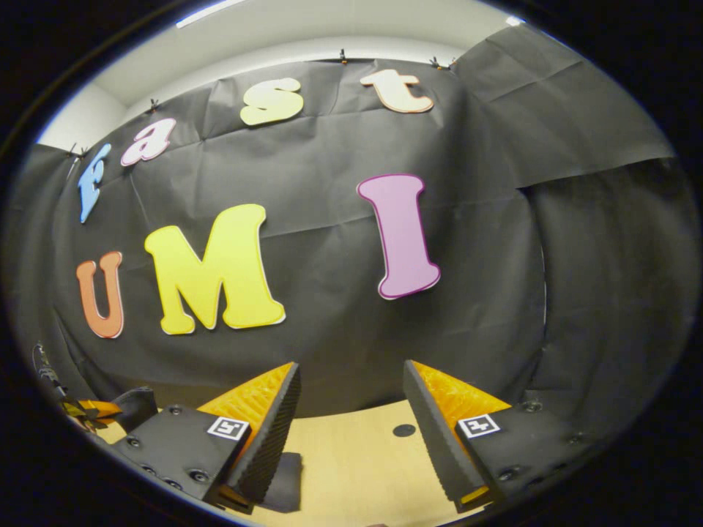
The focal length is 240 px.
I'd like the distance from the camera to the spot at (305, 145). 53.0 cm
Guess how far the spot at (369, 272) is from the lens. 49.1 cm
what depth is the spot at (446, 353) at 55.3 cm
